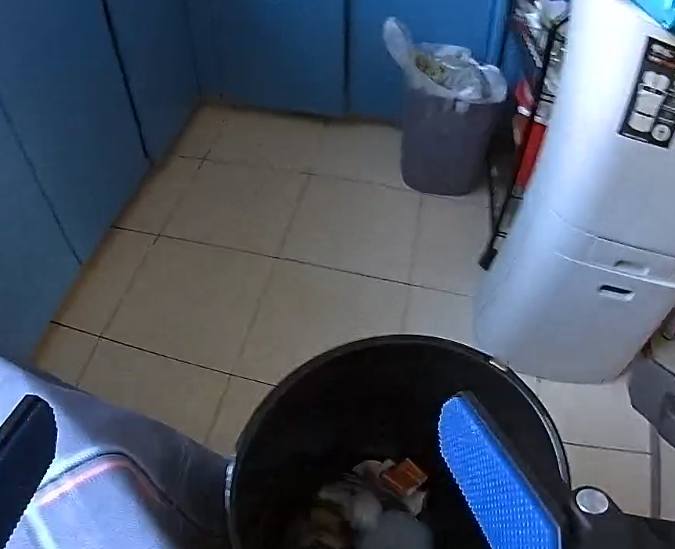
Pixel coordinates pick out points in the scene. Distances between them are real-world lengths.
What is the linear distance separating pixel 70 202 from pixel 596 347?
1071mm

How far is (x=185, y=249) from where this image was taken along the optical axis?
3.462ft

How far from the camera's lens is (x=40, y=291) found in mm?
822

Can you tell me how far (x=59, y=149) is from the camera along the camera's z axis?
2.613 feet

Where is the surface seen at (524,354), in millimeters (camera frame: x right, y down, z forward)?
(363, 149, 872)

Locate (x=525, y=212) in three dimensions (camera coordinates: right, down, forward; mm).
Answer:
(314, -100, 755)

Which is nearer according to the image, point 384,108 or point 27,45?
point 27,45

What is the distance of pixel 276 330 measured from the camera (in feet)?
3.080

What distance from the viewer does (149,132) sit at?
3.678 ft

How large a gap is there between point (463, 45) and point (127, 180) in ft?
2.981

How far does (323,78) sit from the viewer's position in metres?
1.261

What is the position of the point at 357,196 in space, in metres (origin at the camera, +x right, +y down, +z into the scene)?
(0.052, -0.192, 1.190)

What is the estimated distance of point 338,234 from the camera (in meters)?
1.108

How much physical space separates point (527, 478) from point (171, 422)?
82.7 cm

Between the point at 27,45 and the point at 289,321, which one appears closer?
the point at 27,45

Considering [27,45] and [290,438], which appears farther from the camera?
[27,45]

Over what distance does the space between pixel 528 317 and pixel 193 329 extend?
0.636m

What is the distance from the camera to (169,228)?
109.1cm

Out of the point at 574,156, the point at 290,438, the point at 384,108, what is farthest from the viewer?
the point at 384,108

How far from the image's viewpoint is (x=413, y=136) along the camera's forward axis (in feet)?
3.671

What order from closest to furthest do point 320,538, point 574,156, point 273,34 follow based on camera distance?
point 320,538 → point 574,156 → point 273,34

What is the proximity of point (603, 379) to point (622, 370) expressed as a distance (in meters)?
0.049

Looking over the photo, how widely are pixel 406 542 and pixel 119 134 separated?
39.29 inches
